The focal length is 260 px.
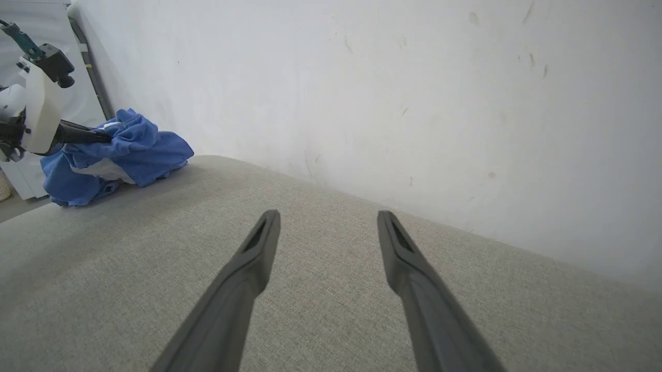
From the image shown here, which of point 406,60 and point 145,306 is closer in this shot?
point 145,306

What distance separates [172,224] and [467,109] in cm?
43.7

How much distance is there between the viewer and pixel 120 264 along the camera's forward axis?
280 millimetres

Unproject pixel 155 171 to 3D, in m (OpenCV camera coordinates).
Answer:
(-0.306, -0.023, 0.449)

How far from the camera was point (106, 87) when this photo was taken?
129.7 cm

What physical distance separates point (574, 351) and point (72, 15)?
189.4 centimetres

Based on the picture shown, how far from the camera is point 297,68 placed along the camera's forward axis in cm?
51.9

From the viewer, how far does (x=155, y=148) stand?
0.431 meters

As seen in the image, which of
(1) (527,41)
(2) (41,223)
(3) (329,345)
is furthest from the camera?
(2) (41,223)

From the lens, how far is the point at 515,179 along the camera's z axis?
1.165 feet

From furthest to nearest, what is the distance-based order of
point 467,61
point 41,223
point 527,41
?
point 41,223
point 467,61
point 527,41

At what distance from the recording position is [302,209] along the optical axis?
364 mm

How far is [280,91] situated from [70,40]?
1.290 meters

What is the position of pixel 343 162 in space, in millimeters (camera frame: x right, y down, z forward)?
(32, -48, 545)

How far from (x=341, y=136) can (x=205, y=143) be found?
598 millimetres

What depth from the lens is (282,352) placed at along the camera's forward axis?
18.7 cm

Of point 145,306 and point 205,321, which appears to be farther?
point 145,306

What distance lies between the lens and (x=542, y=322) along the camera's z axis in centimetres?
20.1

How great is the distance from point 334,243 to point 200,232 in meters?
0.171

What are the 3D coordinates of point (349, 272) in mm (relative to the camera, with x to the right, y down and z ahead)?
(20, 87, 254)

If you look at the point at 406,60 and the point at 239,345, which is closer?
the point at 239,345

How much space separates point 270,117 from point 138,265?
17.47 inches

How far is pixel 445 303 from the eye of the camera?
6.6 centimetres
